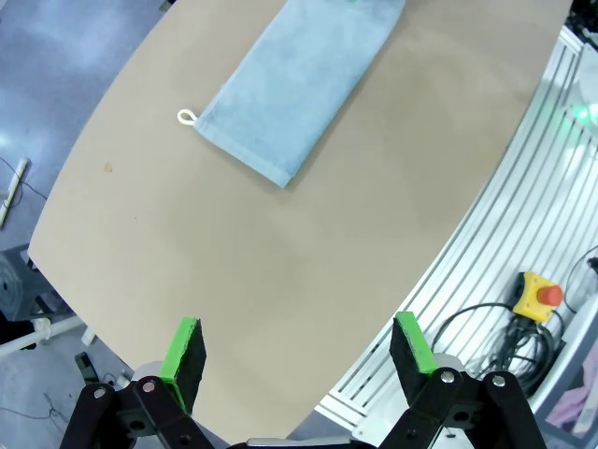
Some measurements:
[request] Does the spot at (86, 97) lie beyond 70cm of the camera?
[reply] Yes
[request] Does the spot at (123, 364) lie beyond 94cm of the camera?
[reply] Yes
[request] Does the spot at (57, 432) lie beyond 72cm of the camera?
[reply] Yes
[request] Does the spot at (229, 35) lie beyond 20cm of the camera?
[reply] Yes
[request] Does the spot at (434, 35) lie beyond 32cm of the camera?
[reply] Yes
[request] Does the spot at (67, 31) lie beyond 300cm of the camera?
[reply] No
